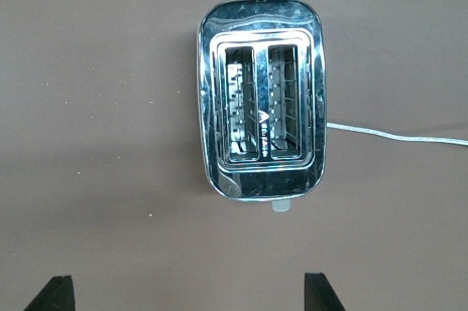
The TCP, moving up or down in the tool frame to center on the toaster at (260, 61), needs to go 11.6 cm up.
The arm's lateral step to align the jaws with the toaster at (260, 61) is 6.7 cm right.
Ignoring sideways offset, the toaster at (260, 61) is ahead of the fingertips along the tool axis by 31.4 cm.
